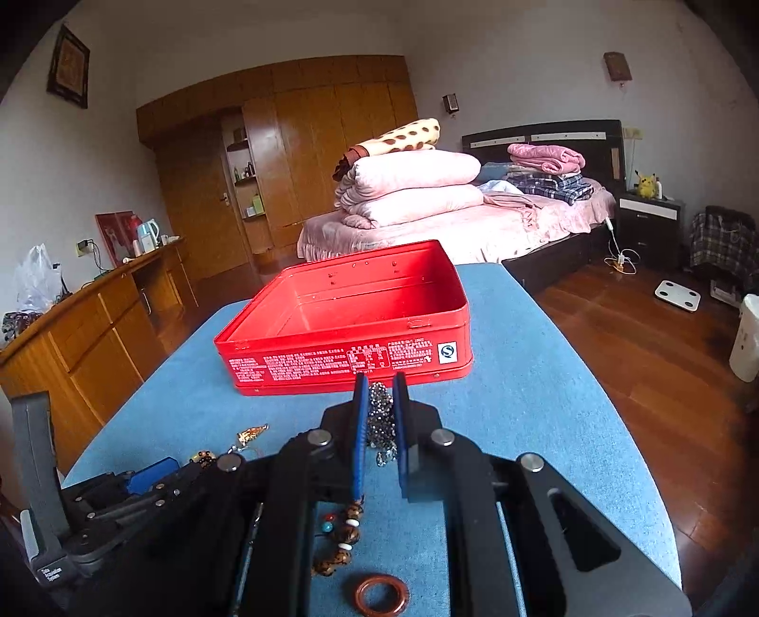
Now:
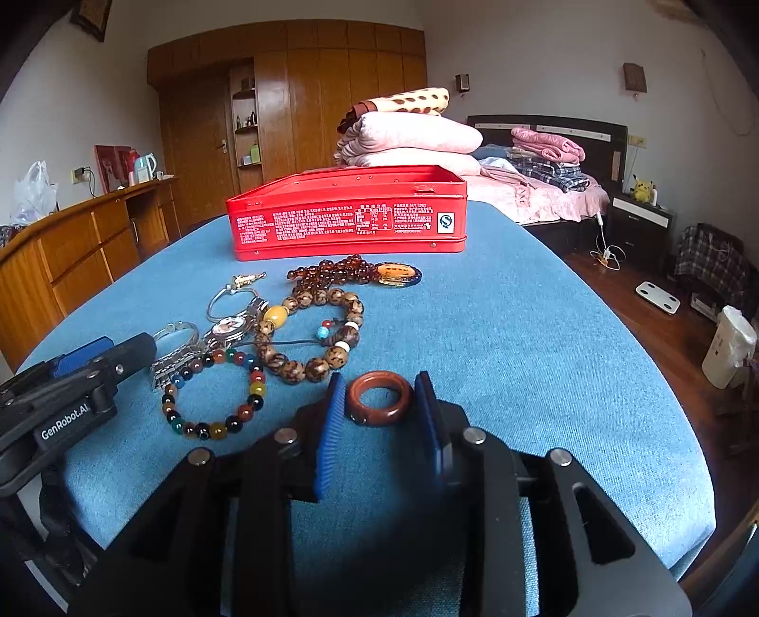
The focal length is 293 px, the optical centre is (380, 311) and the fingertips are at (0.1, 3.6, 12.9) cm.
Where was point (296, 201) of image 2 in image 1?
[283, 346]
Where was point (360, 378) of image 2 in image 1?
[362, 582]
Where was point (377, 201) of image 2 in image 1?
[369, 342]
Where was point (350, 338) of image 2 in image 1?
[352, 538]
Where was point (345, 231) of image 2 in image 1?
[341, 372]
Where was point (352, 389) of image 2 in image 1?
[356, 593]
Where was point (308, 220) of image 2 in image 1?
[300, 363]
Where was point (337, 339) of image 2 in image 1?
[340, 540]
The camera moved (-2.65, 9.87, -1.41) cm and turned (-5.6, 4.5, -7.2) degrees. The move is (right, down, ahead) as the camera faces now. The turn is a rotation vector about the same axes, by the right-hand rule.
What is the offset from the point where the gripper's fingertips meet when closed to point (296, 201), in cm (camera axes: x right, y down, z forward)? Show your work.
In image 1: (283, 346)
Lens distortion: too large to triangulate
Depth ≈ 25.6 cm
Right of the camera ≈ -8.0 cm
Down from the camera ≈ -10.4 cm
From the fingertips = (right, down, depth) - fingertips = (-8.0, -10.4, 25.6) - (0.1, 3.6, 12.9) = (-8.1, -14.0, 12.7) cm
Would closing now pinch that exact spot? no
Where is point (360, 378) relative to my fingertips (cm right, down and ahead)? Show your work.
In image 1: (362, 582)
Lens distortion: too large to triangulate
Depth ≈ 12.8 cm
Right of the camera = (x - centre x) * depth / focal length = (360 - 380) * 12.8 / 293 = -0.9 cm
Down from the camera = (y - centre y) * depth / focal length = (378 - 311) * 12.8 / 293 = 2.9 cm
From the fingertips = (right, down, depth) - fingertips = (-0.9, 2.9, 12.8) - (0.1, 3.6, 12.9) = (-1.0, -0.7, -0.1) cm
Would closing now pinch that exact spot? yes
